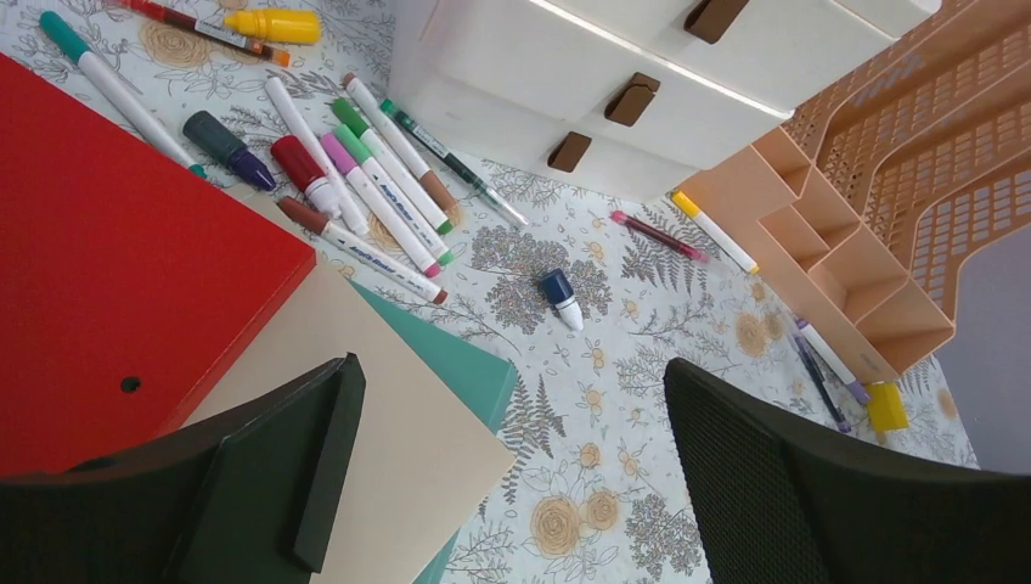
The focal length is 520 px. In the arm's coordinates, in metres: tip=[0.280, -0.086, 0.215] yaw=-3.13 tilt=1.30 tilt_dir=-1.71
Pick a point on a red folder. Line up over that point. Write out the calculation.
Red folder: pixel (152, 273)
Going straight down, the gripper lands at: (355, 440)
Error right in the picture ≈ -0.119 m
Error up in the picture ≈ 0.074 m
Picture right, in the arm's axes = (cos(yaw), sin(yaw)) = (cos(-3.13), sin(-3.13)) = (-1.000, -0.012)
Picture up, in the arm's axes = (-sin(yaw), cos(yaw)) = (0.012, -1.000)
Move = error right * picture right + error up * picture up = -0.119 * (-1.000, -0.012) + 0.074 * (0.012, -1.000) = (0.120, -0.073) m
New position = tip + move = (0.280, -0.086) + (0.120, -0.073) = (0.400, -0.159) m
Distance to move = sqrt(0.120^2 + (-0.073)^2) = 0.140 m
Lined up already (within 0.02 m)? 0.140 >= 0.02, so no
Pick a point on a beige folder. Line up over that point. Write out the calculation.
Beige folder: pixel (431, 461)
Going straight down, the gripper lands at: (355, 440)
Error right in the picture ≈ 0.038 m
Error up in the picture ≈ -0.012 m
Picture right, in the arm's axes = (cos(yaw), sin(yaw)) = (cos(-3.13), sin(-3.13)) = (-1.000, -0.012)
Picture up, in the arm's axes = (-sin(yaw), cos(yaw)) = (0.012, -1.000)
Move = error right * picture right + error up * picture up = 0.038 * (-1.000, -0.012) + (-0.012) * (0.012, -1.000) = (-0.038, 0.012) m
New position = tip + move = (0.280, -0.086) + (-0.038, 0.012) = (0.242, -0.074) m
Distance to move = sqrt((-0.038)^2 + 0.012^2) = 0.040 m
Lined up already (within 0.02 m)? 0.040 >= 0.02, so no
